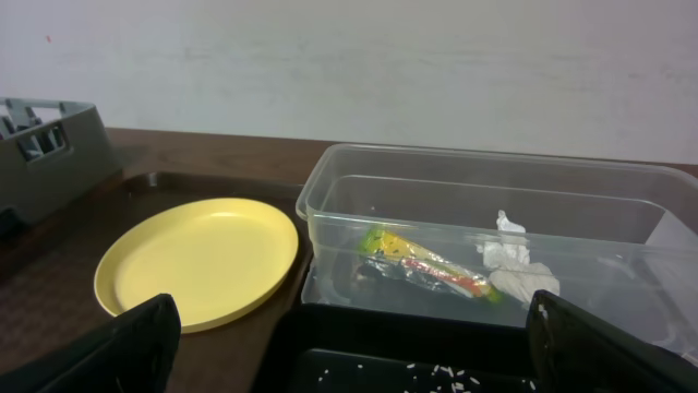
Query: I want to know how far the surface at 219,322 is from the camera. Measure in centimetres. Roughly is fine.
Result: 29
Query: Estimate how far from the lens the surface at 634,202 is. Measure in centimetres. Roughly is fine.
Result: 33
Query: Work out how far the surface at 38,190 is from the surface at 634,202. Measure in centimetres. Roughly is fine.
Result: 65
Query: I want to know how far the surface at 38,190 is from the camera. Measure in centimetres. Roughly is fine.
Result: 43
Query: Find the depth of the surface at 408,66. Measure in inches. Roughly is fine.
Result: 21
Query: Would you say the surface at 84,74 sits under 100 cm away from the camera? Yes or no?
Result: Yes
